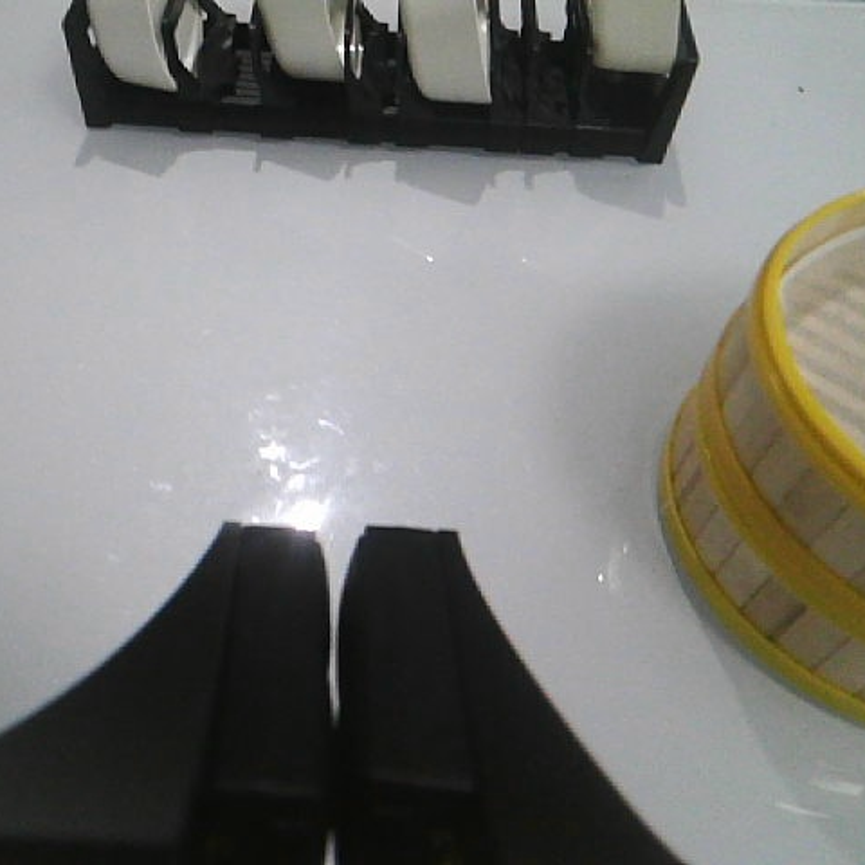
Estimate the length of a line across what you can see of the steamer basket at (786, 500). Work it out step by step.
True size ≈ 18.7 cm
Opposite edges: (786, 235), (786, 676)
Size in pixels = 676 - 235 = 441 px
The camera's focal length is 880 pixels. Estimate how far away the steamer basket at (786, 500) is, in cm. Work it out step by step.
Distance = focal length * true size / size in pixels = 880 * 18.7 / 441 = 37.3 cm
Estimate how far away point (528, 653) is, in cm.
39.4
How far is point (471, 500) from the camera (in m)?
0.442
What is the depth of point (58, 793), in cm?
6.5
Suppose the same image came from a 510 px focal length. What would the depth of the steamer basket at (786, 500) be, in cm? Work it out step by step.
Distance = focal length * true size / size in pixels = 510 * 18.7 / 441 = 21.6 cm
